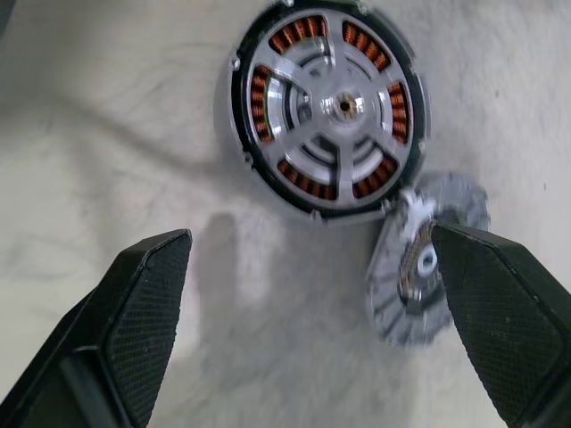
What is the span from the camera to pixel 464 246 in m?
0.086

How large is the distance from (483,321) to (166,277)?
0.239 feet

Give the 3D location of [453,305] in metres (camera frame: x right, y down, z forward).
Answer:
(0.045, 0.024, 0.091)

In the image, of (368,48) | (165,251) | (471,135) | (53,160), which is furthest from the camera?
(471,135)

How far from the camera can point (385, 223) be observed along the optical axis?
0.166 metres

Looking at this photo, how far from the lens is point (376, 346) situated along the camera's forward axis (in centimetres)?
17.9

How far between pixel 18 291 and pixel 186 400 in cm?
7.6

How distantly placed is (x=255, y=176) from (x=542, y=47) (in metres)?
0.227

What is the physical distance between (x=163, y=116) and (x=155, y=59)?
0.022 metres

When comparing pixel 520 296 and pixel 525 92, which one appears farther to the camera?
pixel 525 92

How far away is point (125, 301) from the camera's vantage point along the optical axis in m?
0.064

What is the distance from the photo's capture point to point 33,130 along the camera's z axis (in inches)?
4.81

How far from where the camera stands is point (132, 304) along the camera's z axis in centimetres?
6.5

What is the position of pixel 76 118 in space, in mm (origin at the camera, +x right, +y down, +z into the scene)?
(-75, -35, 127)

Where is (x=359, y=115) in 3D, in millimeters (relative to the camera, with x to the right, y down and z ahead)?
(34, -43, 153)

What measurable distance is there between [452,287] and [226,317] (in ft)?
0.306

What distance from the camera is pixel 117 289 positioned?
0.066 meters

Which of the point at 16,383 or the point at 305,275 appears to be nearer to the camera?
the point at 16,383

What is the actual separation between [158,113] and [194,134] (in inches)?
0.61

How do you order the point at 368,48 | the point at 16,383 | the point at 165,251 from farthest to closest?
the point at 368,48 → the point at 165,251 → the point at 16,383

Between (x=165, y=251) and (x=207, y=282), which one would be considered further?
(x=207, y=282)

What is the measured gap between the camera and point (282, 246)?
0.158 m

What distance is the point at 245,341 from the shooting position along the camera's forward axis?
0.154m
